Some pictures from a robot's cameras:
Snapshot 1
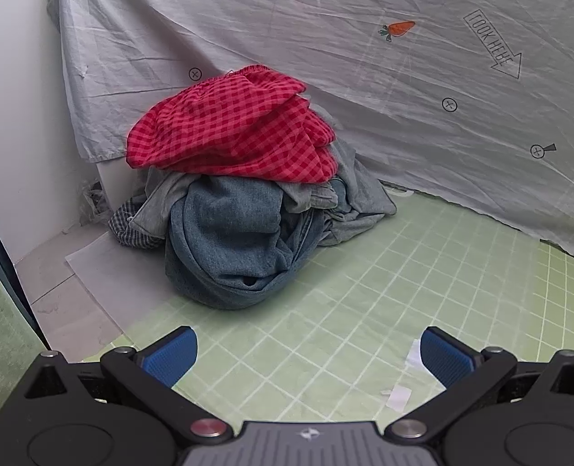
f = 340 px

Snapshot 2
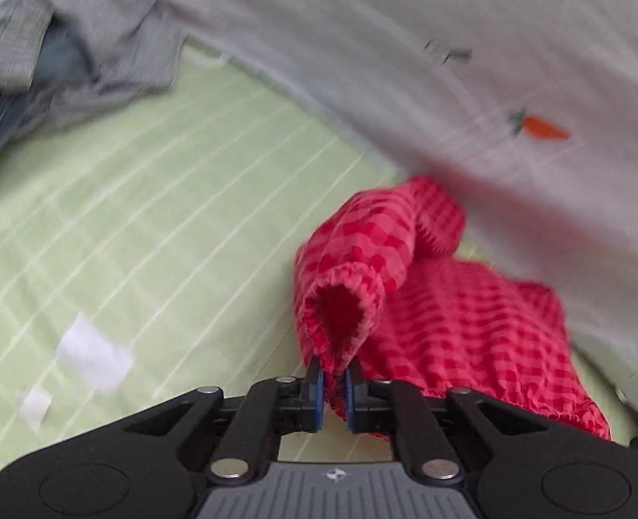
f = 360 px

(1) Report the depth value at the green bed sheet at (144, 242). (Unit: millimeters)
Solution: 272 millimeters.
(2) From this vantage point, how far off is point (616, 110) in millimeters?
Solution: 248 millimeters.
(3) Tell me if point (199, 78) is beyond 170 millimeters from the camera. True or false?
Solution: True.
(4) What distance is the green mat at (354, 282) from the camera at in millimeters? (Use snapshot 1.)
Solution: 444 millimeters.
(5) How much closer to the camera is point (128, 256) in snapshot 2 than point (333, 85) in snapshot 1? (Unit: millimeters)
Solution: 360 millimeters.
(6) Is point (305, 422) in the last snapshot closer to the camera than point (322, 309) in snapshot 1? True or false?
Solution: True.
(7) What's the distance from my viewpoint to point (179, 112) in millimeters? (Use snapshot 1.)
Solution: 427 millimeters.
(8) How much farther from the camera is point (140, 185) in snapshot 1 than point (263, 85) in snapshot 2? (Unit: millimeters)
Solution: 142 millimeters.
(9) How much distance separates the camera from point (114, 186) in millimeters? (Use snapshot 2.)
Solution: 281 millimeters.
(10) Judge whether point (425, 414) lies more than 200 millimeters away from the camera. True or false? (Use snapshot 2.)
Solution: False.
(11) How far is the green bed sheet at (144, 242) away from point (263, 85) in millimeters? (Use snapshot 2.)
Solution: 264 millimeters.
